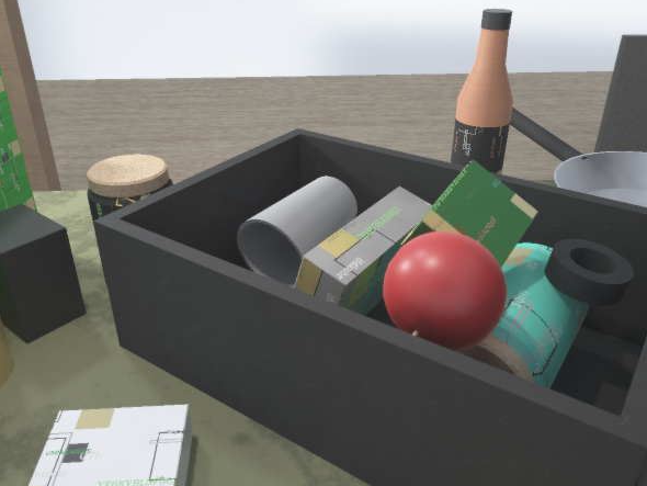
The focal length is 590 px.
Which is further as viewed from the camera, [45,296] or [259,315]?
[45,296]

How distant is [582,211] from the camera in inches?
19.07

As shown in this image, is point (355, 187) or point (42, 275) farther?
point (355, 187)

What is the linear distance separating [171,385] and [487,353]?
24.2cm

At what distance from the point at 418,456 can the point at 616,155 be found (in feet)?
1.950

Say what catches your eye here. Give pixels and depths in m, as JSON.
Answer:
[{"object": "bottle", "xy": [486, 99], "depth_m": 0.639}, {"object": "cup", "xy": [298, 225], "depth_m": 0.471}, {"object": "box", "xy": [29, 270], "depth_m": 0.485}]

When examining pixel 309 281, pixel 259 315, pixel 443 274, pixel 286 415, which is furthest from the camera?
pixel 309 281

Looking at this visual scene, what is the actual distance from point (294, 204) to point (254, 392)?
15.6 centimetres

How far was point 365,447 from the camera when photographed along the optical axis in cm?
37.1

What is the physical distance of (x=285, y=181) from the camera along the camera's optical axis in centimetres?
61.9

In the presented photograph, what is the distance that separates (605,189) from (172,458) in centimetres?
65.1

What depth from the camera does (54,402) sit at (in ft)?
1.466

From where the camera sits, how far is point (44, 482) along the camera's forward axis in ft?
1.146

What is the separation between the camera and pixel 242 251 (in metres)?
0.506

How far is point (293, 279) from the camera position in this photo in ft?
1.667

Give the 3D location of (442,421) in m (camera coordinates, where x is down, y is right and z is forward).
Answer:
(0.097, 0.065, 0.324)

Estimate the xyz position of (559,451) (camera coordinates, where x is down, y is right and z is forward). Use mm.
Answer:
(100, 114, 288)

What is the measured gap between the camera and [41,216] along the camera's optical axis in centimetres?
51.5
